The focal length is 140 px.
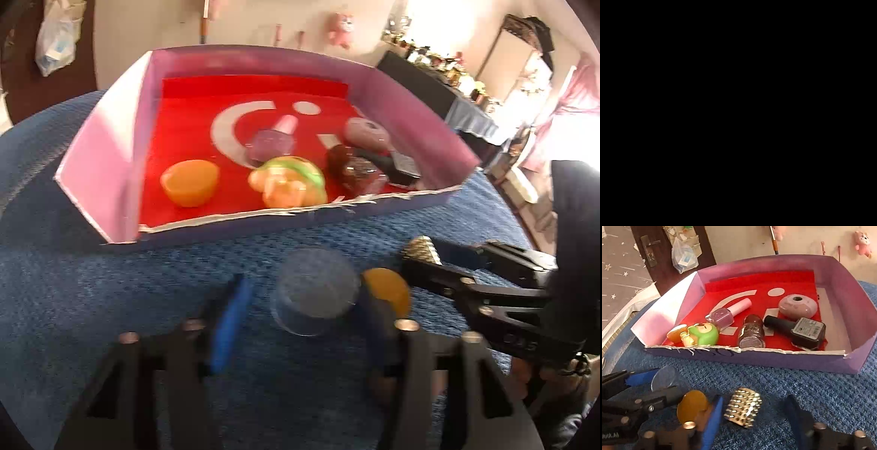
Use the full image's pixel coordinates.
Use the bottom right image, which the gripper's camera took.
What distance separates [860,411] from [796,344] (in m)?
0.099

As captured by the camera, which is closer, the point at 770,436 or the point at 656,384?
the point at 770,436

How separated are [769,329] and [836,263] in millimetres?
172

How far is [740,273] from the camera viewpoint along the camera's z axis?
302mm

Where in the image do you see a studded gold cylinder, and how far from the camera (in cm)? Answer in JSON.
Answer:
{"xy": [743, 407], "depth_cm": 9.9}

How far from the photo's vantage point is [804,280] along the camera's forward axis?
254mm

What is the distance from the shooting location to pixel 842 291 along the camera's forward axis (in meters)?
0.169

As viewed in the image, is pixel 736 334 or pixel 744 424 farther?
pixel 736 334

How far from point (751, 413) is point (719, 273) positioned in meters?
0.312

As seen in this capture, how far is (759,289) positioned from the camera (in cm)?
29.0

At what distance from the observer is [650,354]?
0.787ft

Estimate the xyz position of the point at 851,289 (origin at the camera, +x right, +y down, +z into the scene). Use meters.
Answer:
(0.133, -0.067, 0.131)

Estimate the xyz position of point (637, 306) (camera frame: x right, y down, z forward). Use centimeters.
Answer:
(-56.7, -20.2, 64.9)

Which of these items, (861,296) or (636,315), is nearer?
(861,296)

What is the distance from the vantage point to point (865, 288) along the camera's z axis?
0.226 metres

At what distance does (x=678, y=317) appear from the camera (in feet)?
0.954

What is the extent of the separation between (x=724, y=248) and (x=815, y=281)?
4.394 ft

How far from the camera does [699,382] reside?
0.158 metres
